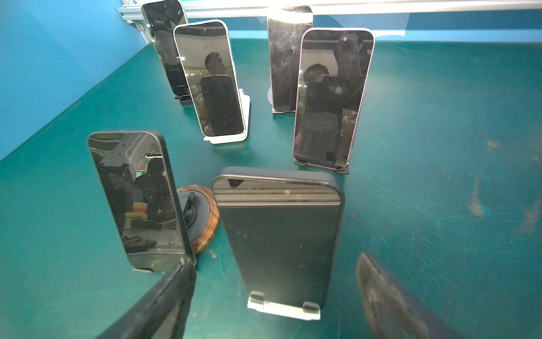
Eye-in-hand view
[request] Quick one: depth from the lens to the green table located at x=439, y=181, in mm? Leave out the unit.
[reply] 241
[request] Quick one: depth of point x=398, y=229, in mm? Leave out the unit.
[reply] 215
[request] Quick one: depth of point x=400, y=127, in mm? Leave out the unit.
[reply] 297
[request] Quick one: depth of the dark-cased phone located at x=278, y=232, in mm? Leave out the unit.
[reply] 119
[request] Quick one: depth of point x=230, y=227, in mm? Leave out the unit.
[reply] 123
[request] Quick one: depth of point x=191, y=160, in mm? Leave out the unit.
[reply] 317
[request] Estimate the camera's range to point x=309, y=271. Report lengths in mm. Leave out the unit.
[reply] 141
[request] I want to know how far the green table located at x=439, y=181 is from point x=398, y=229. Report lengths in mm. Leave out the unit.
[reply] 88
